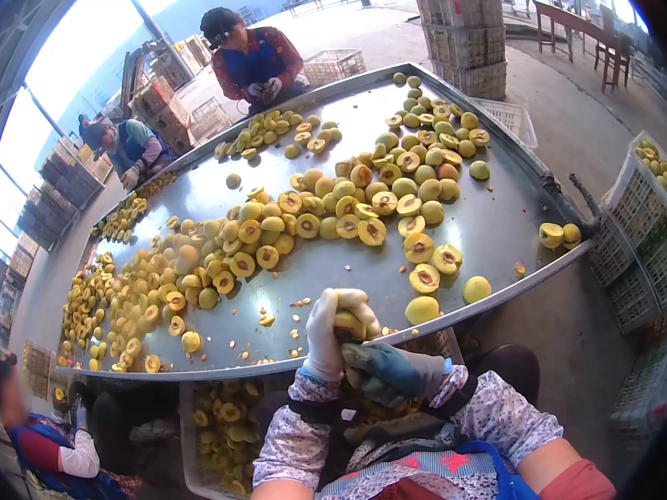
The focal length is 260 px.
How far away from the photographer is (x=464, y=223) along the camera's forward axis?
519 millimetres

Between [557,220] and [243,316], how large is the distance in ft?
2.601

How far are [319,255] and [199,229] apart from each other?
392 mm

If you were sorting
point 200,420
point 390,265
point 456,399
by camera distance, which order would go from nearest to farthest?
point 456,399 → point 390,265 → point 200,420

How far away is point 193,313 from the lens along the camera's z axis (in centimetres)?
62.1

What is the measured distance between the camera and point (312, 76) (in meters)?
1.693

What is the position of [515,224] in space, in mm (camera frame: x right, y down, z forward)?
(415, -53, 472)

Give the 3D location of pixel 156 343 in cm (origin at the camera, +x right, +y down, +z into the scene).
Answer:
(-52.6, 29.0, 60.1)

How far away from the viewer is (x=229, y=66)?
36.14 inches

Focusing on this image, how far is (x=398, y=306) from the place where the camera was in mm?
484

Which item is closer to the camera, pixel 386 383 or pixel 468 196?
pixel 386 383

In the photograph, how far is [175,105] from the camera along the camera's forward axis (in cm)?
163.7

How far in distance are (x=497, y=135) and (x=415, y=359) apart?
656 mm

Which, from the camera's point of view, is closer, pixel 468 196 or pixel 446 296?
pixel 446 296

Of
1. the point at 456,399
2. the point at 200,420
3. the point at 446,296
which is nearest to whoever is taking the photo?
the point at 456,399

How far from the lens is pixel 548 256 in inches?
16.01

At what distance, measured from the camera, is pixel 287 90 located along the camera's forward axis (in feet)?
3.464

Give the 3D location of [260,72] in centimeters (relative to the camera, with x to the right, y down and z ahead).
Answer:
(-33.2, -83.1, 95.4)

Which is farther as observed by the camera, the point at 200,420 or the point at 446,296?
the point at 200,420

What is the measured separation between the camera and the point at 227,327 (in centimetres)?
56.9

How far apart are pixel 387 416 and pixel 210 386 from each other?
1.801ft

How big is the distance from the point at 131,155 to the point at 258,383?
1458 mm

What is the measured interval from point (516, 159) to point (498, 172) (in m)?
0.080
